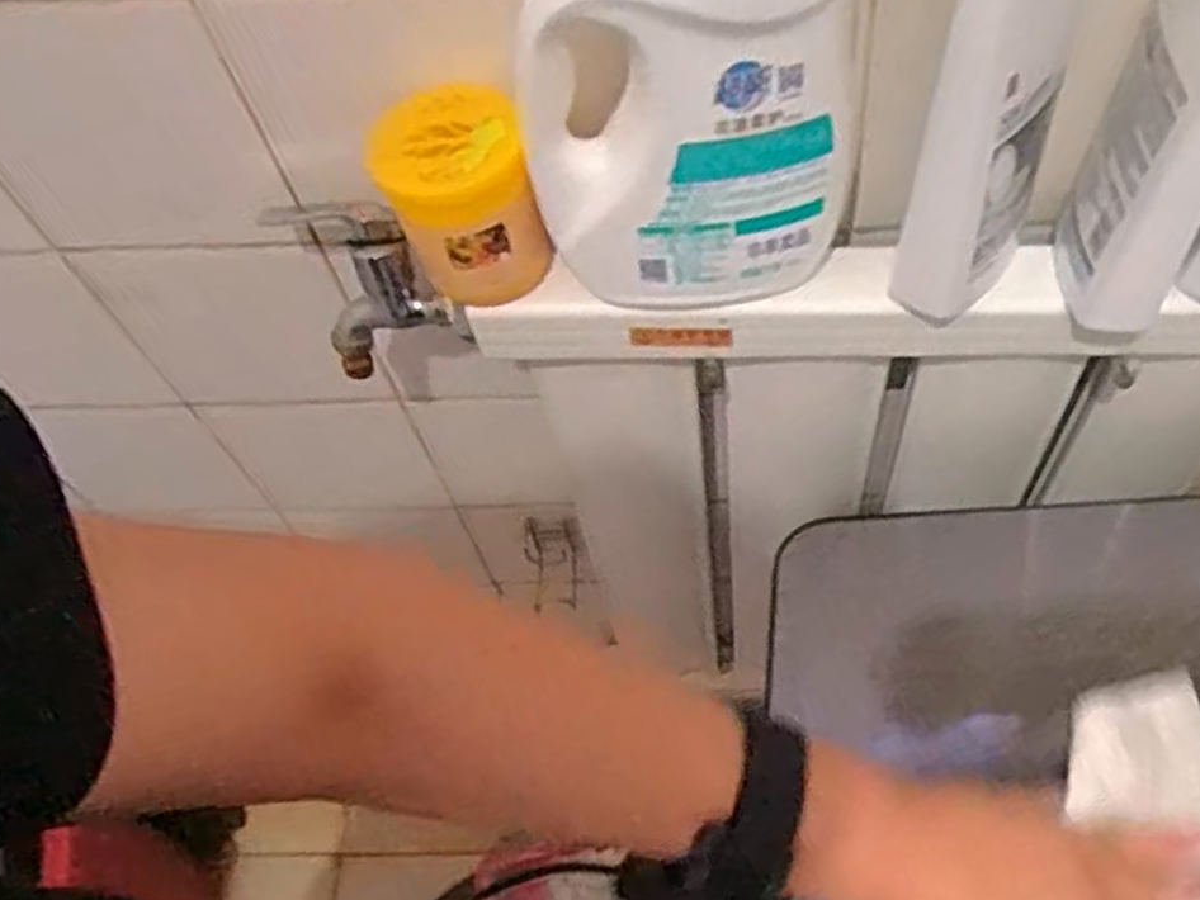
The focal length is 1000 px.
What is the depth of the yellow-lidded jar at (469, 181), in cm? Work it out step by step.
Edge pixels: (427, 88), (484, 308)
True size ≈ 11.4 cm
Apparent size = sqrt((484 - 427)^2 + (308 - 88)^2) = 227 px
Depth = focal length * true size / apparent size = 1000 * 11.4 / 227 = 50.2 cm
